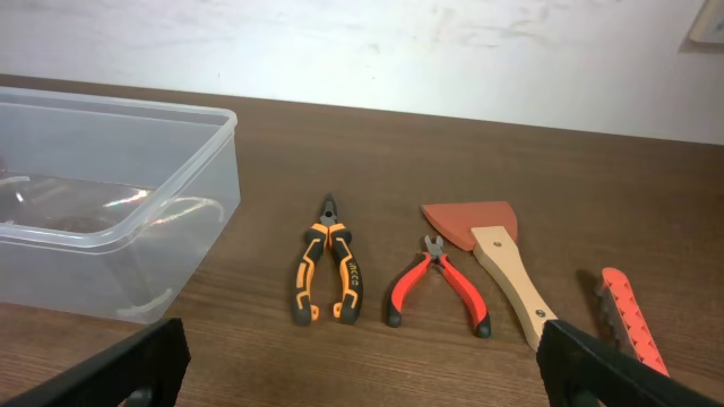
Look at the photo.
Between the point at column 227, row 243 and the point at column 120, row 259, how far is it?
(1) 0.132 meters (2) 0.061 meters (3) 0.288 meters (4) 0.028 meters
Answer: (1)
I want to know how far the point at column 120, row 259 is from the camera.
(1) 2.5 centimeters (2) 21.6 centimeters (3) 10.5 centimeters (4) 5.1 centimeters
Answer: (2)
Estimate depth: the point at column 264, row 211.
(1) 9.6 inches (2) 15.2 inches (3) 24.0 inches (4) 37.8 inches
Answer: (2)
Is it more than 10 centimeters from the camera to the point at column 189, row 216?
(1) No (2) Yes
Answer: (2)
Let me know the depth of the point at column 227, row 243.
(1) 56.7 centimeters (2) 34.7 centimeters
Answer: (2)
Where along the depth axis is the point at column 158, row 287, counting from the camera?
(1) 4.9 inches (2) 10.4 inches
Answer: (2)
